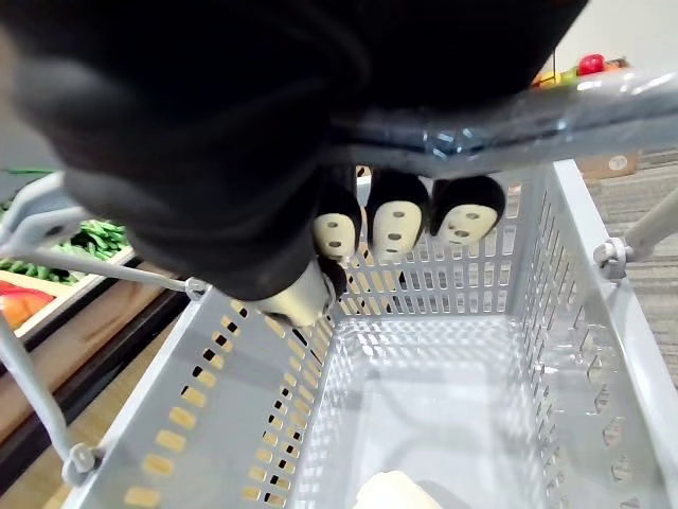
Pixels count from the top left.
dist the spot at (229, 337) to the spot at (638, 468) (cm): 22.2
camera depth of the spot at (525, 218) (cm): 24.1
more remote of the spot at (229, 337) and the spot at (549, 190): spot at (229, 337)
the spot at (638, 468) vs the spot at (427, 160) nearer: spot at (427, 160)
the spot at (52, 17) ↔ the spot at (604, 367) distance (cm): 18.1
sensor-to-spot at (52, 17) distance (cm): 3.7
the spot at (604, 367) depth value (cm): 12.6
